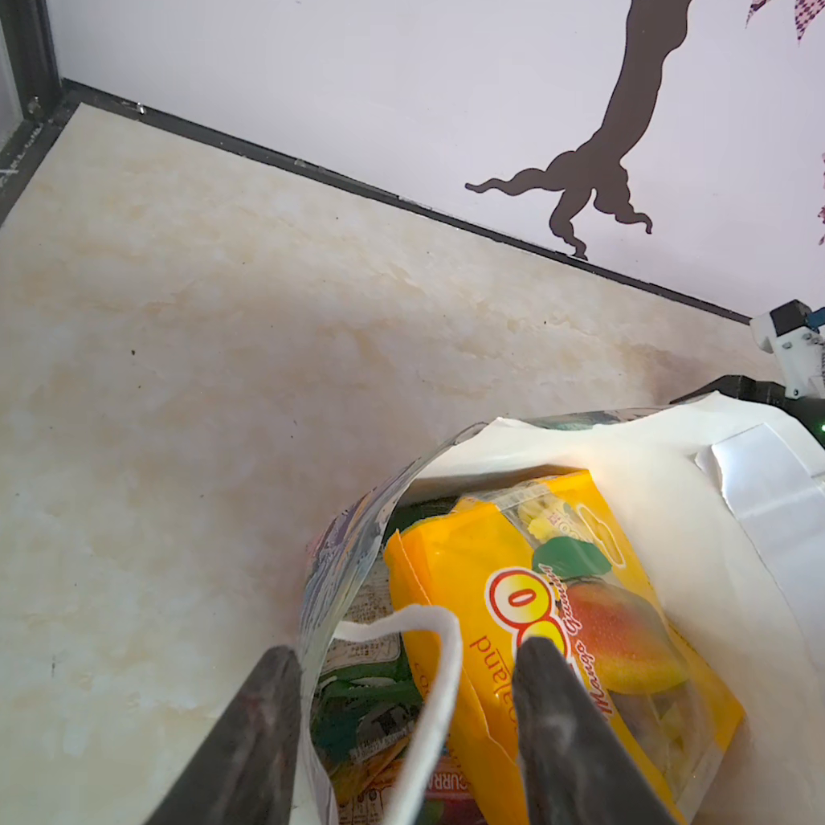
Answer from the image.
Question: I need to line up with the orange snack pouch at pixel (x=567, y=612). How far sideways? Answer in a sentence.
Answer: My estimate is 6.7 centimeters right.

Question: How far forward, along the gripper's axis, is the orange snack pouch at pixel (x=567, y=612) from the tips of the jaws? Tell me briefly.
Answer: Looks like 8.9 centimeters.

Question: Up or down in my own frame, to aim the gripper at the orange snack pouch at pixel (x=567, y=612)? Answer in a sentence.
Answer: It's down.

